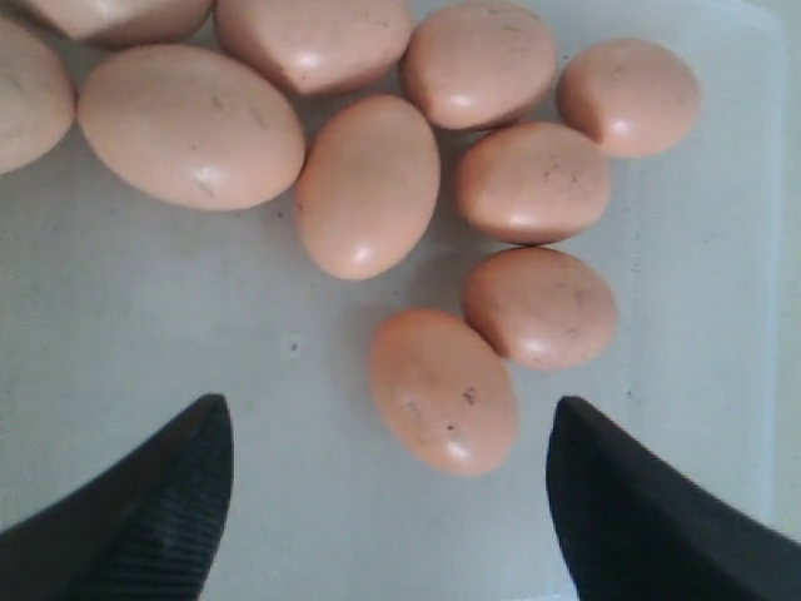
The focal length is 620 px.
1. How much approach distance remains between the fingertips and the speckled egg at (443, 390) (inches)?
Around 2.3in.
